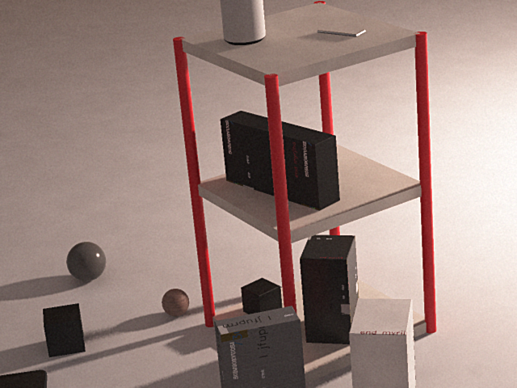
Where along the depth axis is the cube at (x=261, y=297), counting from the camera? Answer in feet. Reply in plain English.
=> Measured from the camera, the cube at (x=261, y=297) is 5.8 feet away.
